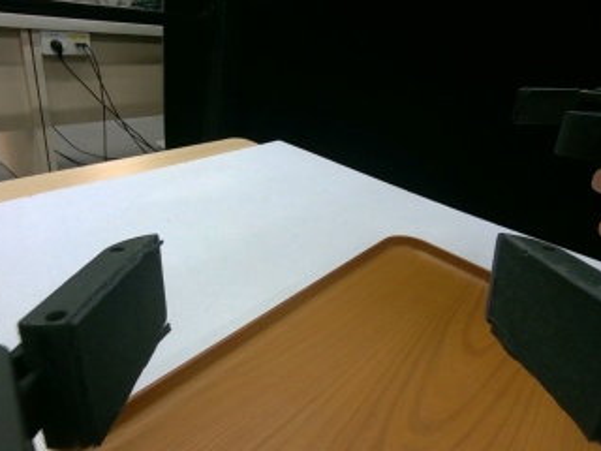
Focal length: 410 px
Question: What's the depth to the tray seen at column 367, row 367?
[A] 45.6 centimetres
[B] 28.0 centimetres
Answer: [B]

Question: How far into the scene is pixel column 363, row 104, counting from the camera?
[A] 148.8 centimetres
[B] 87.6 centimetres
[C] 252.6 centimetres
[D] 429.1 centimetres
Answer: [B]

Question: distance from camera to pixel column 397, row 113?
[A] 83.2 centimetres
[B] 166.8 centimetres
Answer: [A]

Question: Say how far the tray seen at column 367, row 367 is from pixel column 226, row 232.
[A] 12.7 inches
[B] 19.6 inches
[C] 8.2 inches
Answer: [C]

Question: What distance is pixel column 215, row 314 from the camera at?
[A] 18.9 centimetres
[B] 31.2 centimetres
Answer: [B]

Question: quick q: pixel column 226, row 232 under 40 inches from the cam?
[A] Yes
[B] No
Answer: [A]

